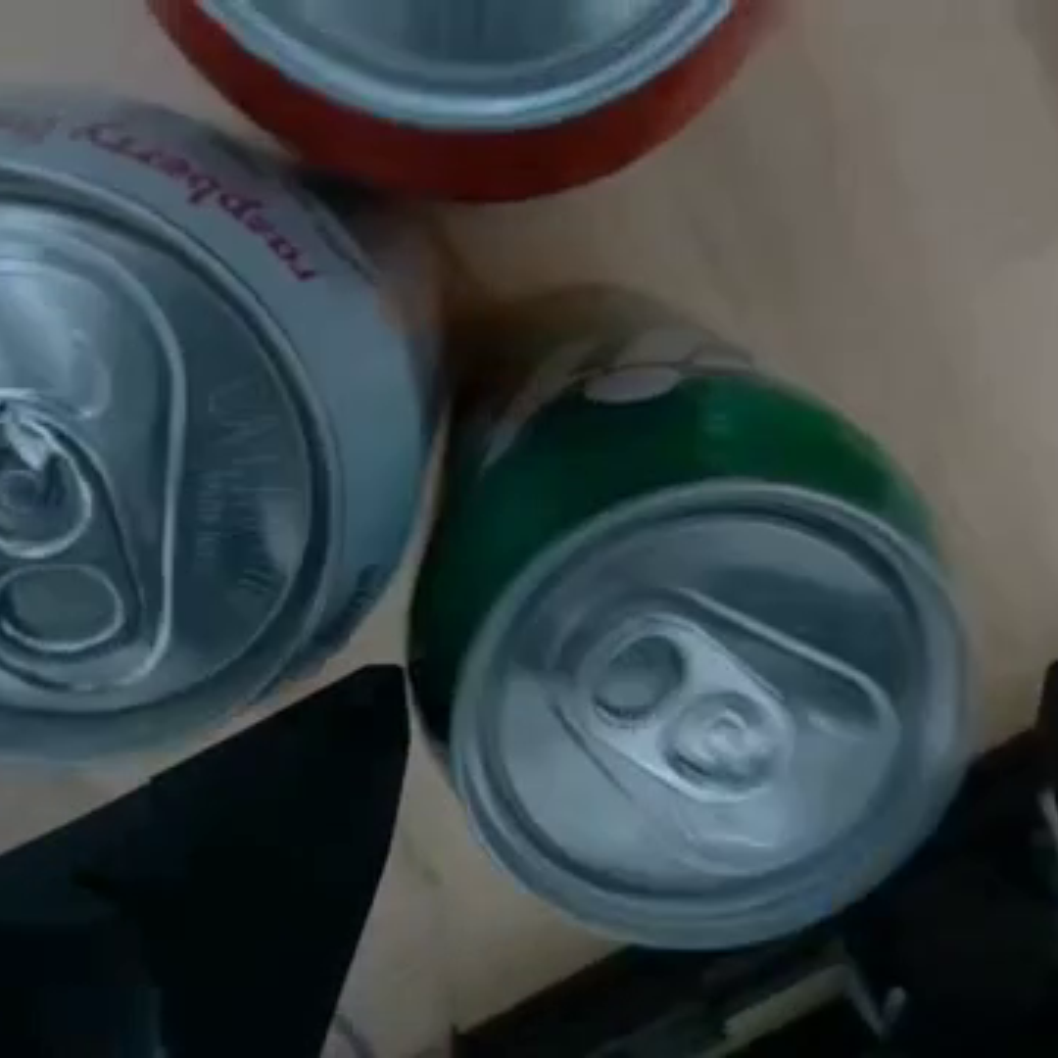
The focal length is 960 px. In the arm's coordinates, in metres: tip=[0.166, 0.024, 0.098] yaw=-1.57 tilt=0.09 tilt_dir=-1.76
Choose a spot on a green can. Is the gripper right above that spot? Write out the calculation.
Green can: at (689, 650)
Spot straight below the gripper: (708, 689)
Error right in the image ≈ -0.003 m
Error up in the image ≈ 0.005 m
Image right, in the arm's axes = (cos(yaw), sin(yaw)) = (cos(-1.57), sin(-1.57)) = (0.001, -1.000)
Image up, in the arm's axes = (-sin(yaw), cos(yaw)) = (1.000, 0.001)
Move = error right * image right + error up * image up = -0.003 * (0.001, -1.000) + 0.005 * (1.000, 0.001) = (0.005, 0.003) m
Goal = tip + move = (0.166, 0.024) + (0.005, 0.003) = (0.171, 0.027) m
Length of the move = sqrt(0.005^2 + 0.003^2) = 0.006 m
Lined up (within 0.02 m)? 0.006 < 0.02, so yes
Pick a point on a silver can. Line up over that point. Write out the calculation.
Silver can: at (57, 407)
Spot straight below the gripper: (708, 689)
Error right in the image ≈ -0.060 m
Error up in the image ≈ 0.037 m
Image right, in the arm's axes = (cos(yaw), sin(yaw)) = (cos(-1.57), sin(-1.57)) = (0.001, -1.000)
Image up, in the arm's axes = (-sin(yaw), cos(yaw)) = (1.000, 0.001)
Move = error right * image right + error up * image up = -0.060 * (0.001, -1.000) + 0.037 * (1.000, 0.001) = (0.037, 0.060) m
Goal = tip + move = (0.166, 0.024) + (0.037, 0.060) = (0.203, 0.084) m
Length of the move = sqrt(0.037^2 + 0.060^2) = 0.070 m
Lined up before the move (within 0.02 m)? 0.070 >= 0.02, so no
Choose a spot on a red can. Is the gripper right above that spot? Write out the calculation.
Red can: at (480, 101)
Spot straight below the gripper: (708, 689)
Error right in the image ≈ -0.023 m
Error up in the image ≈ 0.061 m
Image right, in the arm's axes = (cos(yaw), sin(yaw)) = (cos(-1.57), sin(-1.57)) = (0.001, -1.000)
Image up, in the arm's axes = (-sin(yaw), cos(yaw)) = (1.000, 0.001)
Move = error right * image right + error up * image up = -0.023 * (0.001, -1.000) + 0.061 * (1.000, 0.001) = (0.061, 0.023) m
Goal = tip + move = (0.166, 0.024) + (0.061, 0.023) = (0.227, 0.047) m
Length of the move = sqrt(0.061^2 + 0.023^2) = 0.065 m
Lined up (within 0.02 m)? 0.065 >= 0.02, so no
